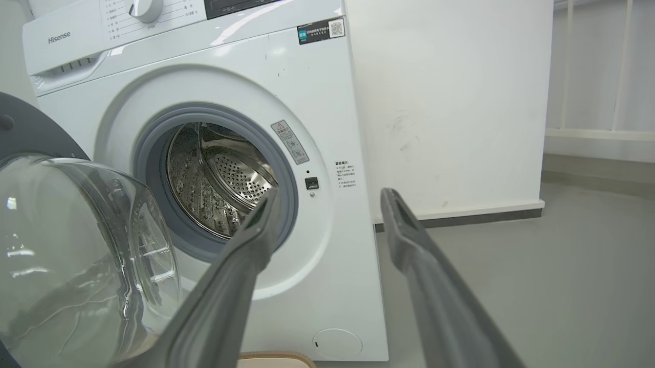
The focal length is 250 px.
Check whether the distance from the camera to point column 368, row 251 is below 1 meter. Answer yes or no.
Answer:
Yes
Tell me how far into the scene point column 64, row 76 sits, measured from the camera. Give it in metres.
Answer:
0.43 meters
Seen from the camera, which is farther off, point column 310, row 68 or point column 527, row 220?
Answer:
Point column 527, row 220
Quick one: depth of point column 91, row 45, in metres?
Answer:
0.41 meters
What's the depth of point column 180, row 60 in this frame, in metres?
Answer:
0.40 meters
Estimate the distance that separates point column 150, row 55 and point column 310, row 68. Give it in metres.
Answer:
0.27 meters
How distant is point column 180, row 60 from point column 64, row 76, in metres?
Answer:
0.24 meters
